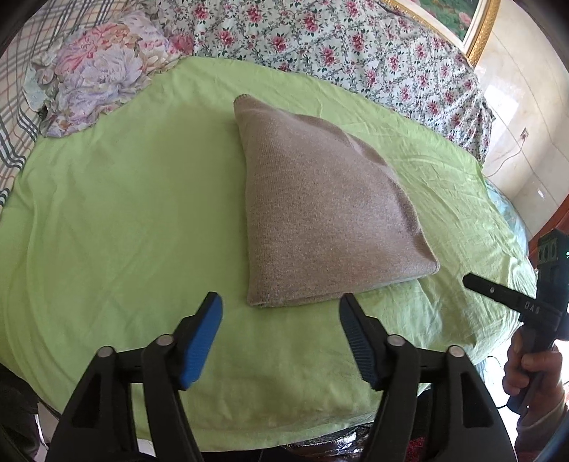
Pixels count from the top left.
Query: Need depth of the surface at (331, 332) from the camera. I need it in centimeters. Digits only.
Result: 17.0
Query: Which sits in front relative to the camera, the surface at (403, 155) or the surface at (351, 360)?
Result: surface at (351, 360)
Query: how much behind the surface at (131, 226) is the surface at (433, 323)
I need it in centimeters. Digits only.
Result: 4.4
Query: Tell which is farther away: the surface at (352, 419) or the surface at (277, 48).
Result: surface at (277, 48)
